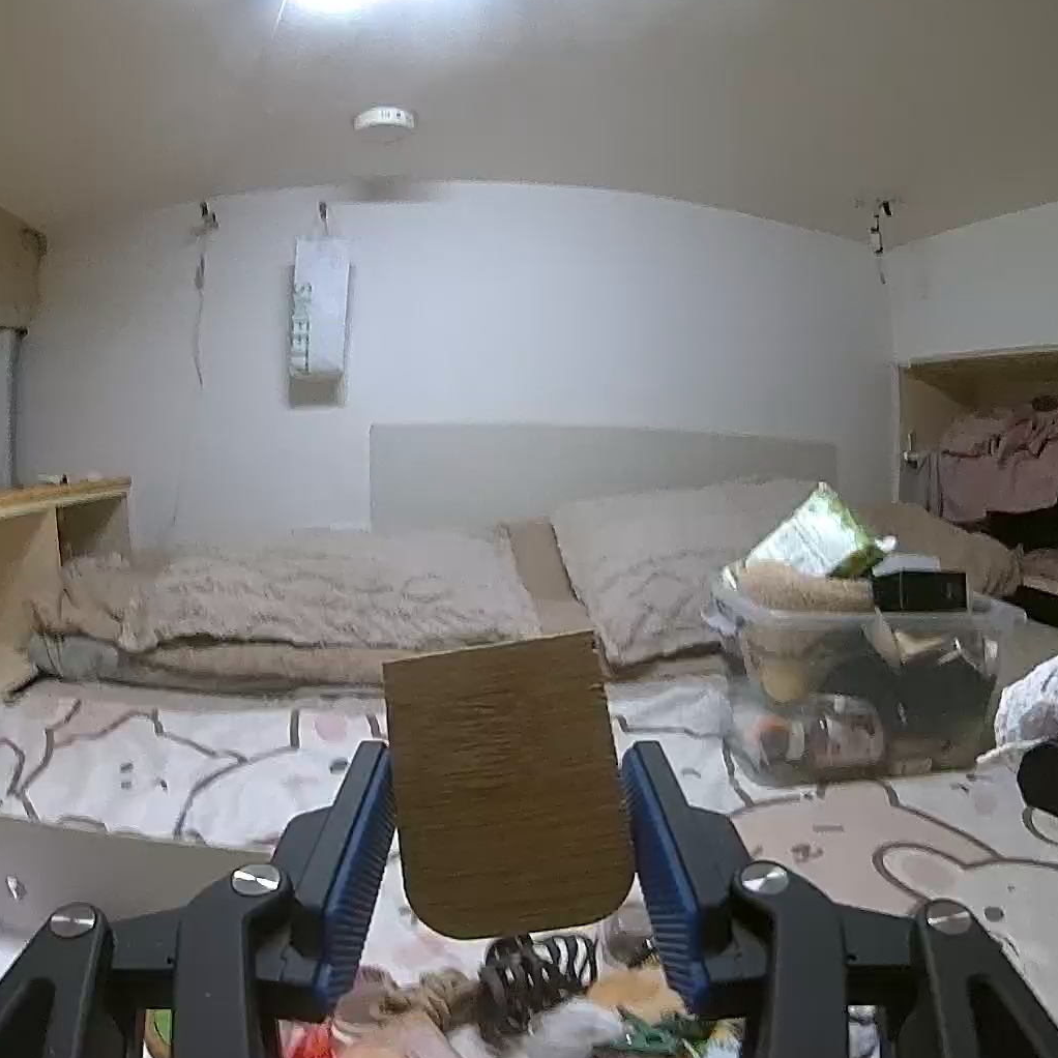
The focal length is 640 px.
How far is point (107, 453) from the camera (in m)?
1.219
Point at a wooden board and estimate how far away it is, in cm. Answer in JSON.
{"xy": [501, 739], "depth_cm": 11.1}
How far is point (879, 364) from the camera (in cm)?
144.2
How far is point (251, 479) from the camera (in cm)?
128.7
